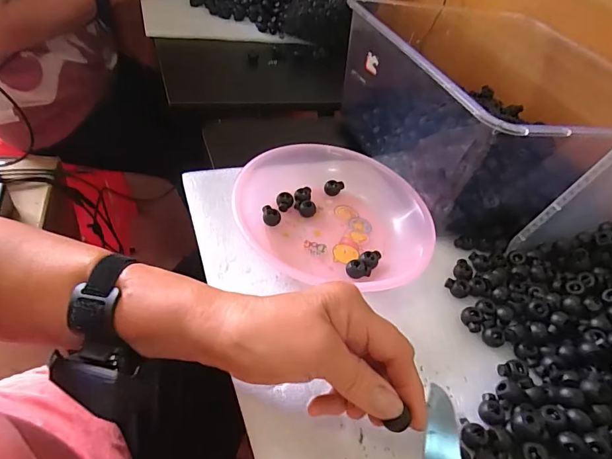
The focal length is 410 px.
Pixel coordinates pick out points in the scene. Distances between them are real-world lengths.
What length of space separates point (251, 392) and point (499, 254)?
0.292 metres

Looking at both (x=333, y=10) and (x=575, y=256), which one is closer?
(x=575, y=256)

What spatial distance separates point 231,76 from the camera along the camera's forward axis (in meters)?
0.683

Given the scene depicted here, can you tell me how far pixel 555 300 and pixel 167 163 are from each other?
0.830 m

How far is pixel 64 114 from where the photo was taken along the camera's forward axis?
0.767 meters

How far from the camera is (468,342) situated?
0.366 m

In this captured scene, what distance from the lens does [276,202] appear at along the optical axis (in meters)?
0.422

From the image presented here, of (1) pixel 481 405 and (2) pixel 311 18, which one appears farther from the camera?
(2) pixel 311 18

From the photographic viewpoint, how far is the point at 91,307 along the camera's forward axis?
0.264 m

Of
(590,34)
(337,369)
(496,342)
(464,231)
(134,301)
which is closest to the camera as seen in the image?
(337,369)

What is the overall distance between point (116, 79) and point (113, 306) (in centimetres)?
74.3

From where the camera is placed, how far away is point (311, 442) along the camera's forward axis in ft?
0.930

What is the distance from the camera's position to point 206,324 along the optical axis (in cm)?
24.7

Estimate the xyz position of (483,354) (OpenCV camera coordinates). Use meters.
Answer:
(0.150, 0.106, 0.359)

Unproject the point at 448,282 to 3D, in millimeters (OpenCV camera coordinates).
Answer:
(134, 51, 402)

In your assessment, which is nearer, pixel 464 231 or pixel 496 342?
pixel 496 342

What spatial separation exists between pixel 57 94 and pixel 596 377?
2.897ft

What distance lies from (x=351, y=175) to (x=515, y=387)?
0.253m

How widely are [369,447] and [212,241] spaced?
218 mm

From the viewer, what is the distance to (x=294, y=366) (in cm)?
23.3

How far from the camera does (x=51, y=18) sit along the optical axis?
62.0cm

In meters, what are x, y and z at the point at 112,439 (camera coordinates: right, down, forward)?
(-0.197, 0.213, 0.406)

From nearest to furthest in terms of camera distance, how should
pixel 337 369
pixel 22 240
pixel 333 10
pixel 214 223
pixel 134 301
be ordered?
pixel 337 369, pixel 134 301, pixel 22 240, pixel 214 223, pixel 333 10
